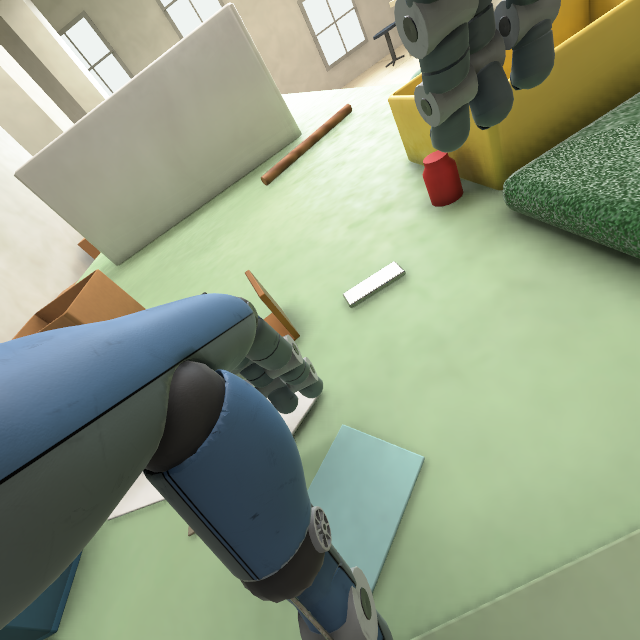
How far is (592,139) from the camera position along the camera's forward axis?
1.184 ft

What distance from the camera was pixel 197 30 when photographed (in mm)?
1203

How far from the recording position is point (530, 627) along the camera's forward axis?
180mm

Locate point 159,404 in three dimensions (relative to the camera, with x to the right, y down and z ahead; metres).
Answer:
(-0.047, 0.025, 0.095)

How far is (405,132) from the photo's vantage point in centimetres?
62.4

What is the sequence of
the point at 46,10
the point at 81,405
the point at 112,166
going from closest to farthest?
the point at 81,405 < the point at 112,166 < the point at 46,10

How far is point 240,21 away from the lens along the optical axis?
48.14 inches

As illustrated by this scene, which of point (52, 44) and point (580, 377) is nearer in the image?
point (580, 377)

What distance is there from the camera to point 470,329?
1.101ft

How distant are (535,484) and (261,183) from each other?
4.118ft

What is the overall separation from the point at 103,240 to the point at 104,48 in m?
6.774

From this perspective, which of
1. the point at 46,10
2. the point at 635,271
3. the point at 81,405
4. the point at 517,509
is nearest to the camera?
the point at 81,405

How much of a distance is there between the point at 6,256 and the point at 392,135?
4650 millimetres

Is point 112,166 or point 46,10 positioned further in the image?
point 46,10

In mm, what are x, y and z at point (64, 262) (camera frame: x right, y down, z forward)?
(-3459, -778, 4412)

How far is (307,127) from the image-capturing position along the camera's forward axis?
1539 mm

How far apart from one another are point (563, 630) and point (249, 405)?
0.700 feet

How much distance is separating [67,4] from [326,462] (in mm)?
8549

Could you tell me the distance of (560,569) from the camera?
189 millimetres

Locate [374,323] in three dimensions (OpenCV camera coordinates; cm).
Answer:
(6.9, 0.4, 41.3)

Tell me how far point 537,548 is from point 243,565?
193 millimetres

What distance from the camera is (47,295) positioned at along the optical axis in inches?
151.79

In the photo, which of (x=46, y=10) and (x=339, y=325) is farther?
(x=46, y=10)
